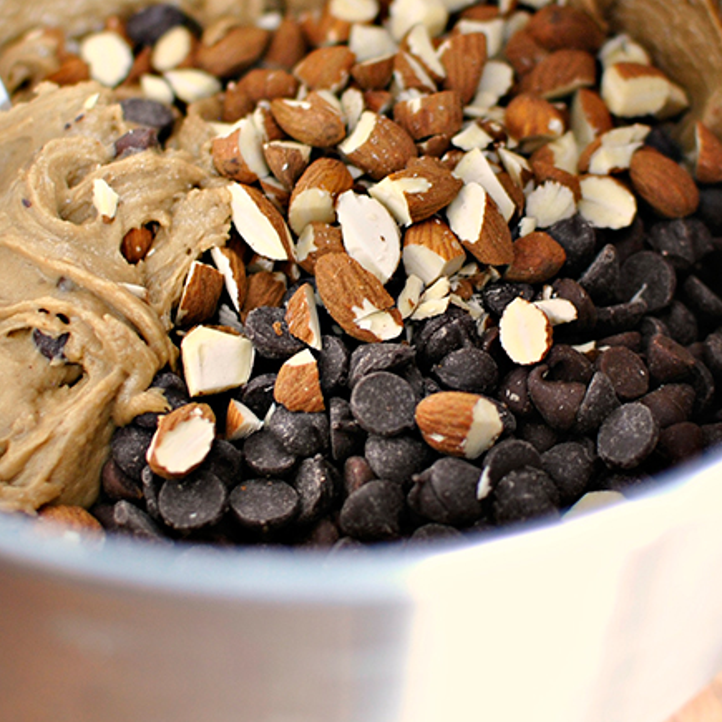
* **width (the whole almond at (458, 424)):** 1.1 cm
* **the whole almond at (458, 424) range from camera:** 30.6 cm
